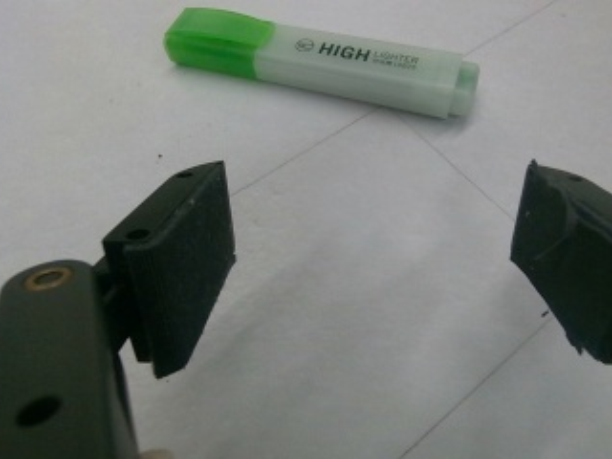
the highlighter long side: 4.7 inches.
the highlighter width (real): 0.8 inches.
distance camera to the highlighter: 5.7 inches.
